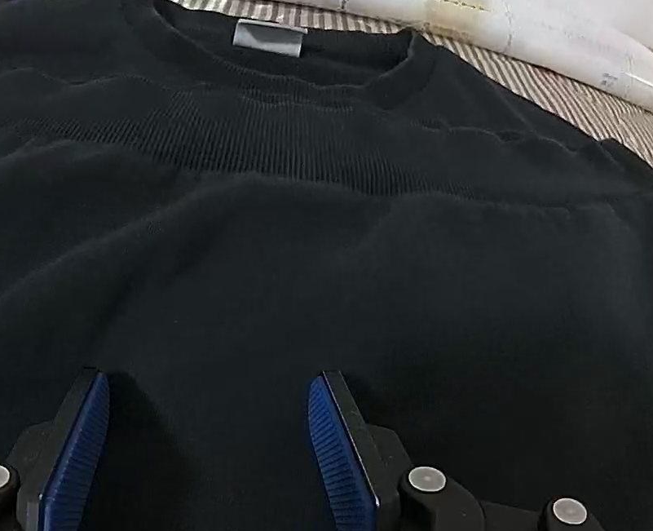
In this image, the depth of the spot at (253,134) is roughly 0.19 meters.
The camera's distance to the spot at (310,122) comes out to 0.20 meters.
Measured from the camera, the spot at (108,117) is 0.18 meters away.
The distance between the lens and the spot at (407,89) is 0.25 meters.
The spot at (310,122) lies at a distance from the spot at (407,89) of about 0.08 meters.
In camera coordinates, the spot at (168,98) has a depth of 0.19 meters.
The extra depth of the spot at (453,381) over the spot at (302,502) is 0.03 meters.
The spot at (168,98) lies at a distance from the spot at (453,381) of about 0.15 meters.
